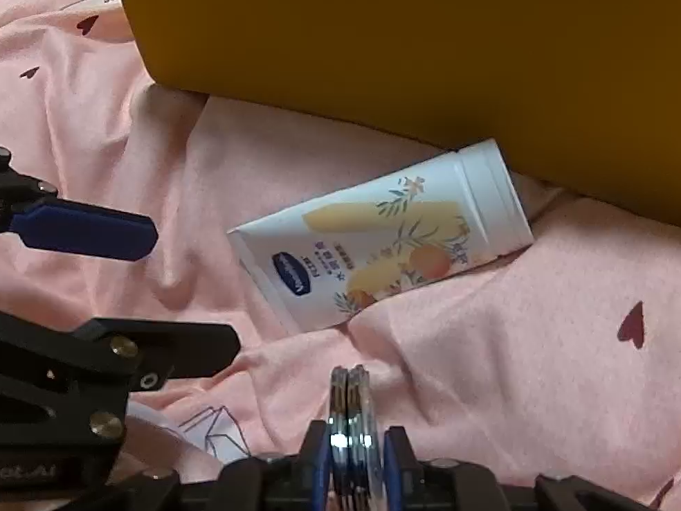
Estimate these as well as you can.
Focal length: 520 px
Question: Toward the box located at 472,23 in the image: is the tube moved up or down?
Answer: up

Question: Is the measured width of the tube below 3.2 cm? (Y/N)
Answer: N

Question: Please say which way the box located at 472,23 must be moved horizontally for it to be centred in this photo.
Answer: left

